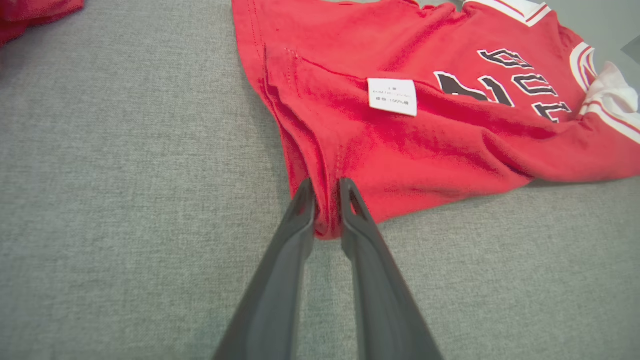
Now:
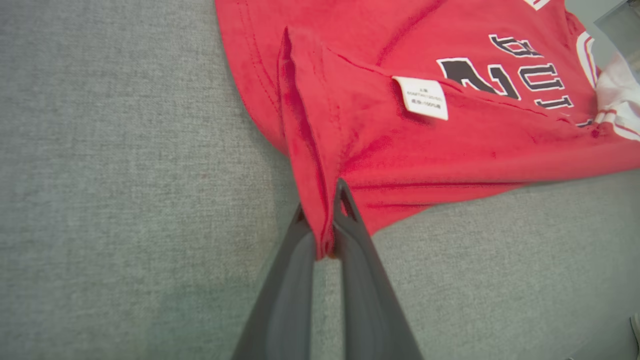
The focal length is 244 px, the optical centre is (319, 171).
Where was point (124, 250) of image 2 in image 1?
[170, 291]
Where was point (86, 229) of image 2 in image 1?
[141, 271]
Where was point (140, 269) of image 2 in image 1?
[182, 308]
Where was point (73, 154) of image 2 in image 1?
[133, 206]
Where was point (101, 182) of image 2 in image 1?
[155, 230]
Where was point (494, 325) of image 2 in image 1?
out of view
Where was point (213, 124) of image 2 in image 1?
[248, 178]
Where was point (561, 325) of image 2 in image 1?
out of view
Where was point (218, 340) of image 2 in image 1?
out of view
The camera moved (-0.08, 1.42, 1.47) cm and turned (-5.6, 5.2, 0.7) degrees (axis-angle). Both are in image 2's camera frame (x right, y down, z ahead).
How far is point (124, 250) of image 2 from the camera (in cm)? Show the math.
Match in image 1: (170, 291)
Lens distortion: small
With the camera's turn undone = (170, 291) rotated by (5.6, -5.2, -0.7) degrees = (147, 271)
Parallax in x = 147 - 124 = 23 px
Pixels from centre = 147 - 319 = -172 px
Depth = (focal length * move right - pixels from centre * move ahead) / parallax = (244 * (-0.08) - (-172) * 1.47) / 23 = (-19.52 - (-252.84)) / 23 = 233.32 / 23 = 10.1 cm
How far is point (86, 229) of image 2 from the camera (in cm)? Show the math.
Match in image 1: (141, 271)
Lens distortion: too large to triangulate
Depth by eye ~ 9.2 cm
